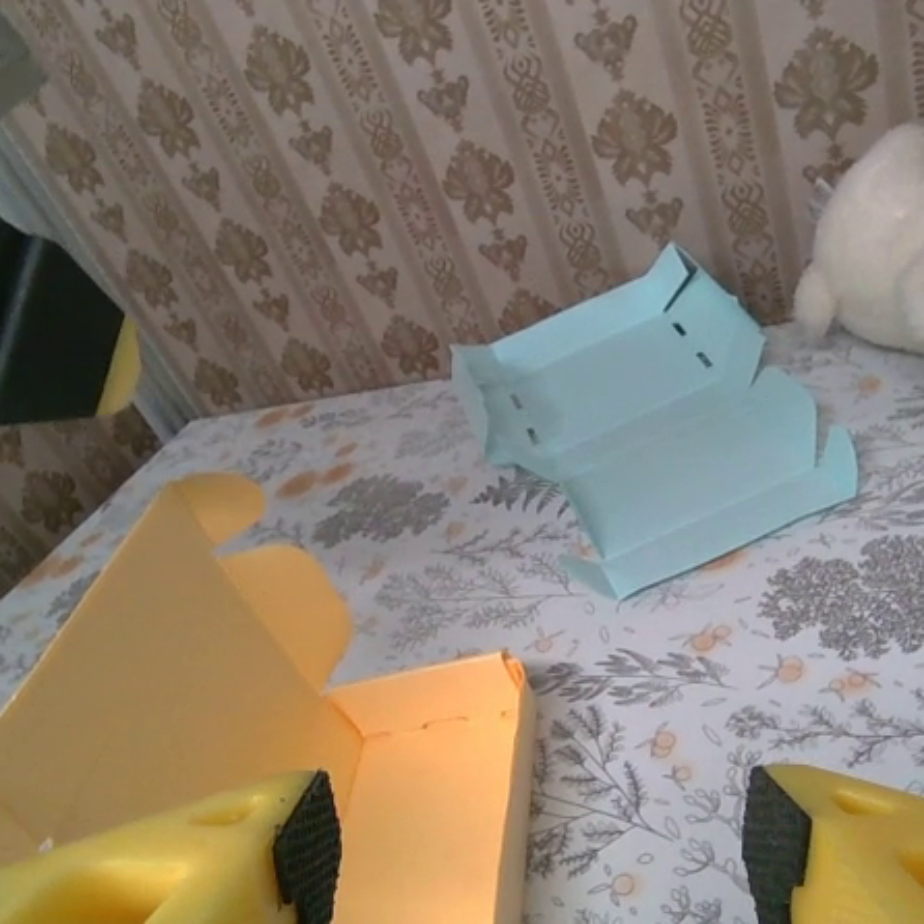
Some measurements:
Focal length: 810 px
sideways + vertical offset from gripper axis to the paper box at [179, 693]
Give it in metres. The gripper should go 0.136 m to the left and 0.129 m down.
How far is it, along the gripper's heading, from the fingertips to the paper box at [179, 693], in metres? 0.182 m from the fingertips.
